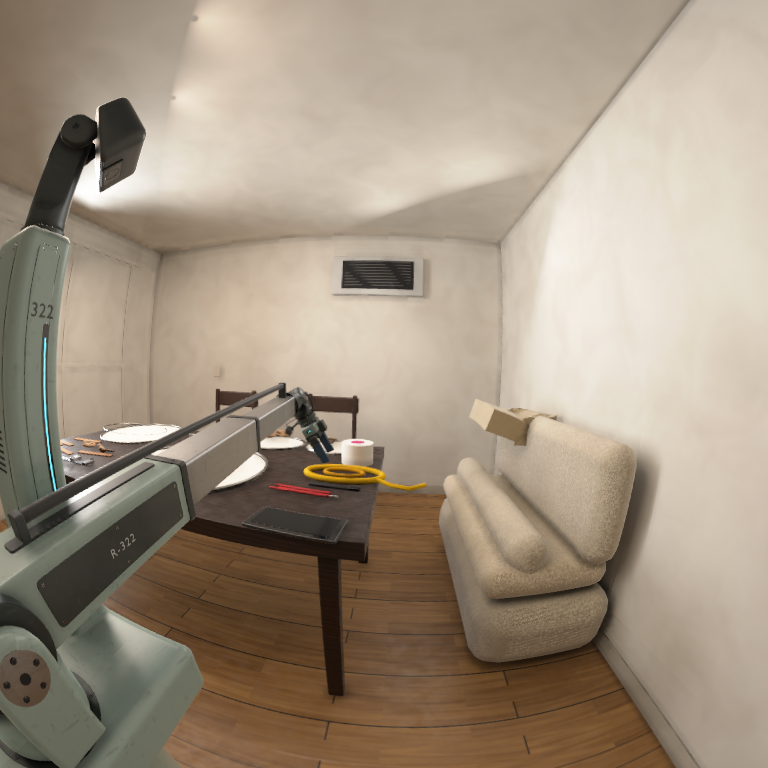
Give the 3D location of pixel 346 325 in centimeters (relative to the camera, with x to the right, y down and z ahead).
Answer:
(-36.6, -57.0, 316.4)

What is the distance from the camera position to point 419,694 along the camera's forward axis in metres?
0.86

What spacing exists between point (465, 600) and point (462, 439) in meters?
2.03

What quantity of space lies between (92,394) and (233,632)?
2740mm

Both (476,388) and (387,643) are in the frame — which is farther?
(476,388)

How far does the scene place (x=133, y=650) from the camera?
0.748ft

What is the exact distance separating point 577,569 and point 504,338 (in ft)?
7.77

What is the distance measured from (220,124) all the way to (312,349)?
221.8 centimetres

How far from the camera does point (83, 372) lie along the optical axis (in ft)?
7.34

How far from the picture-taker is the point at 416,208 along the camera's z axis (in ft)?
8.15

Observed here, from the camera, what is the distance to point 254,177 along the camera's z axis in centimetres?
193.2

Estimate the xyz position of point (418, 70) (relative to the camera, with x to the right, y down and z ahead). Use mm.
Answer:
(155, -1413, 1001)

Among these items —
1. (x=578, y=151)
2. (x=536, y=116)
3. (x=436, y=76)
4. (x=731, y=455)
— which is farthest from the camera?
(x=578, y=151)

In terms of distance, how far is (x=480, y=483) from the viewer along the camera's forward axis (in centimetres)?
174.7

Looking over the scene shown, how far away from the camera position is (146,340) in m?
3.20

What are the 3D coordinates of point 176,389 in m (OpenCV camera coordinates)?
(-2.394, 0.063, 3.286)

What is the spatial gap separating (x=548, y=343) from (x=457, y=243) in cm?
160.0

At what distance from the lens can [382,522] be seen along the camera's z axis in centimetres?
251.1

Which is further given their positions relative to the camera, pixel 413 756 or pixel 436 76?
pixel 436 76

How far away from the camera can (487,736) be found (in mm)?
621

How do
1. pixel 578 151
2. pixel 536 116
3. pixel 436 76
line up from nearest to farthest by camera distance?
pixel 436 76, pixel 536 116, pixel 578 151

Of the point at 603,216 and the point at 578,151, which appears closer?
the point at 603,216

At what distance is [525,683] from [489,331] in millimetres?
2874
